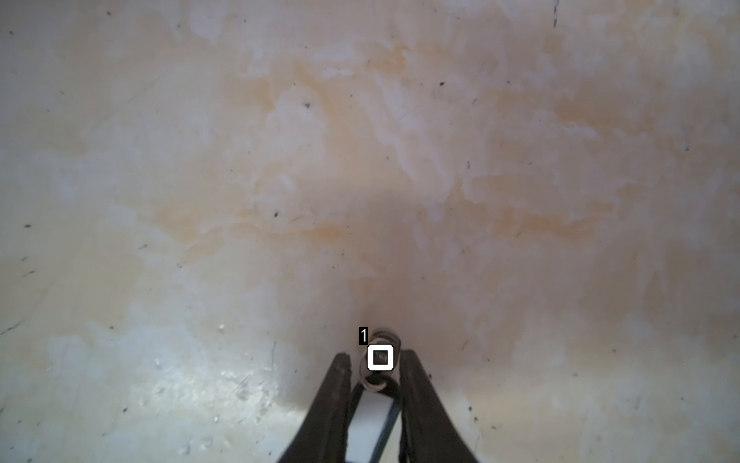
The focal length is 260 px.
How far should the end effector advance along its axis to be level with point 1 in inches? About 0.5 inches.
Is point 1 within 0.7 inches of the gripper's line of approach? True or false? True.
